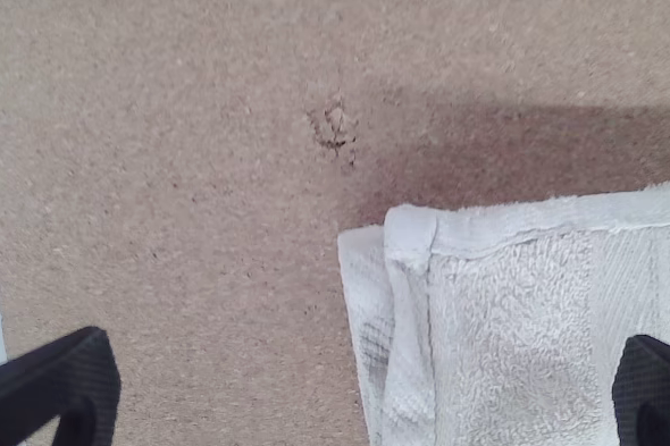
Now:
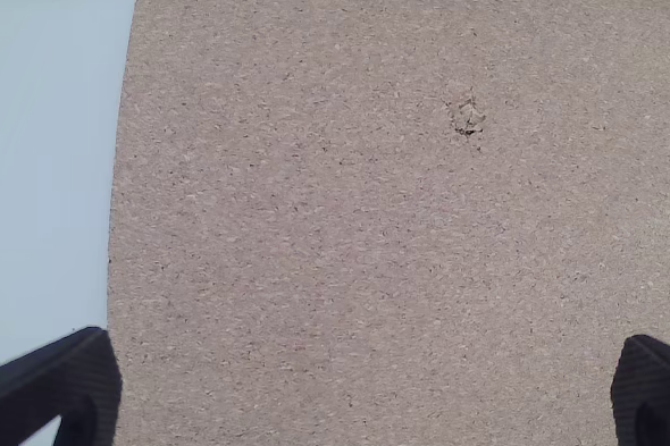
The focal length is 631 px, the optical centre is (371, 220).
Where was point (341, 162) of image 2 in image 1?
[194, 199]
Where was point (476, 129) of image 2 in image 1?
[347, 139]
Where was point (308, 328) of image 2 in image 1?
[183, 376]
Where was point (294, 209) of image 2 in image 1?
[153, 256]
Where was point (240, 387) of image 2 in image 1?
[131, 433]
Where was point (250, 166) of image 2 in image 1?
[105, 212]
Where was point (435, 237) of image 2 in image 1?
[307, 275]
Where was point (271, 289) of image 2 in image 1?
[142, 339]
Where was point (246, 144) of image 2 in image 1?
[99, 189]
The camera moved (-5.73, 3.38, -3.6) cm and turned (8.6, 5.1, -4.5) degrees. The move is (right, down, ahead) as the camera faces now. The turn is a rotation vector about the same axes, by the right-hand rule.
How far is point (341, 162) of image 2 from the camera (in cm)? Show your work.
Same point in image 1: (194, 199)
Lens distortion: too large to triangulate
Depth ≈ 20.6 cm
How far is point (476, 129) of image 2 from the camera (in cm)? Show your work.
Same point in image 1: (347, 139)
Lens distortion: small
Corrected for the turn = (347, 139) rotated by (-8.6, -5.1, 4.5) degrees = (294, 230)
Shift in x = 294 - 476 = -182 px
Pixels from centre = 294 - 371 = -77 px
Depth = (focal length * move right - pixels from centre * move ahead) / shift = (631 * (-5.73) - (-77) * (-3.6)) / (-182) = (-3615.63 - 277.2) / (-182) = -3892.83 / (-182) = 21.4 cm
